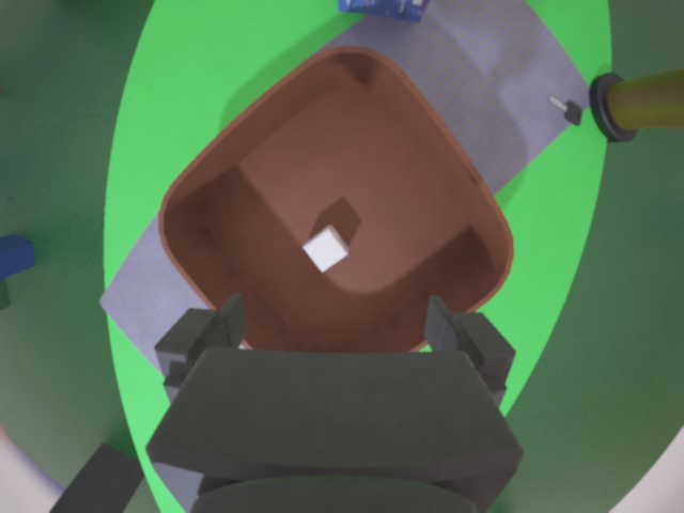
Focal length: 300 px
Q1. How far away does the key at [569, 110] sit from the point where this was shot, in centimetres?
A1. About 24.3 cm

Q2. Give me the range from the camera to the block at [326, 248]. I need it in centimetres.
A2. About 26.3 cm

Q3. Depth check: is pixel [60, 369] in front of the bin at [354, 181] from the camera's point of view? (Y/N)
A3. N

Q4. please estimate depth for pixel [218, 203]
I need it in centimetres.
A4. About 28.4 cm

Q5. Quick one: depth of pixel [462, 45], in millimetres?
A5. About 238 mm

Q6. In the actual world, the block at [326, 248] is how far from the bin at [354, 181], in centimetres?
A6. About 7.0 cm

